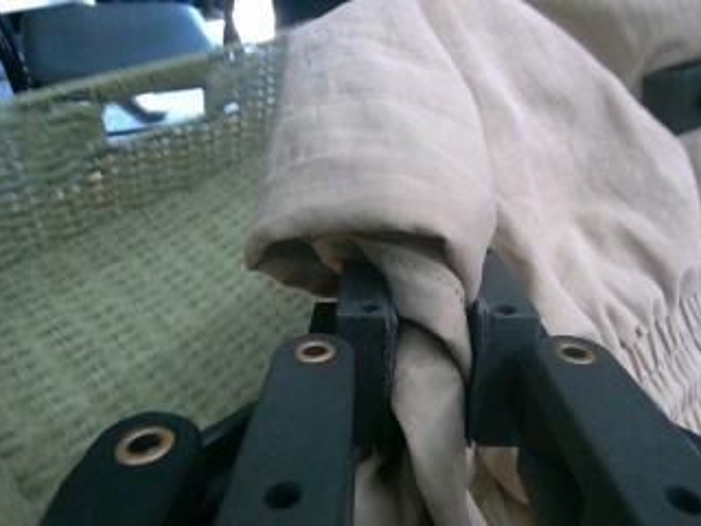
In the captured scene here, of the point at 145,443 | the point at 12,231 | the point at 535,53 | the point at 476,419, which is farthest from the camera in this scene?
the point at 12,231

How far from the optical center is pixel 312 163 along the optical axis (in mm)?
92

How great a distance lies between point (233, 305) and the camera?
33.8cm

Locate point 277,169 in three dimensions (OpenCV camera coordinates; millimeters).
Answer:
(-14, -19, 96)

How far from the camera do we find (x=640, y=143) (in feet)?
0.562

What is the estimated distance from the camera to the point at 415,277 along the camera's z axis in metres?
0.085

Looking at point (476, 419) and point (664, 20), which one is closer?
point (476, 419)

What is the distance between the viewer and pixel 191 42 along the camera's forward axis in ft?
3.431

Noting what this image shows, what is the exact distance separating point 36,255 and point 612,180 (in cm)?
36.7

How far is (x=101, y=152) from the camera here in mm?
339

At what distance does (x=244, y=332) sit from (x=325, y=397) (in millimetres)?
270

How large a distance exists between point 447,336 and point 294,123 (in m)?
0.052

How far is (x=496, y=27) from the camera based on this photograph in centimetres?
15.5

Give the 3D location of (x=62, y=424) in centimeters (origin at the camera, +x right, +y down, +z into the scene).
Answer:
(-15.9, 8.9, 26.9)

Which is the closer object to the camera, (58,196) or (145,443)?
(145,443)

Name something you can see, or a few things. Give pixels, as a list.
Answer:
- beige cloth [522,165]

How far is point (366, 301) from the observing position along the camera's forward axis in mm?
82

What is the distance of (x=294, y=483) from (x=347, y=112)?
69 mm
